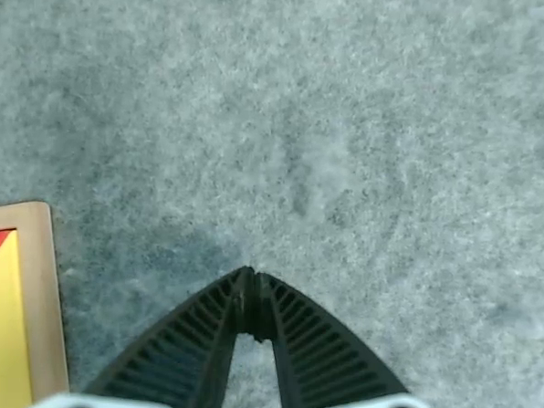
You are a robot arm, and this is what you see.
<question>Give me the depth of the surface at (476, 33). I need it in cm. A rough figure will do.</question>
<answer>15 cm</answer>
<question>For this image, determine the depth of the surface at (427, 62). I need it in cm. A rough figure will do.</question>
<answer>15 cm</answer>
<question>Which of the surface at (429, 230) or the surface at (17, 60) is the shorter distance from the camera?</question>
<answer>the surface at (429, 230)</answer>
<question>Can you measure the surface at (60, 392) to the surface at (476, 33)? I need it in cm. A rough figure will do.</question>
<answer>21 cm</answer>
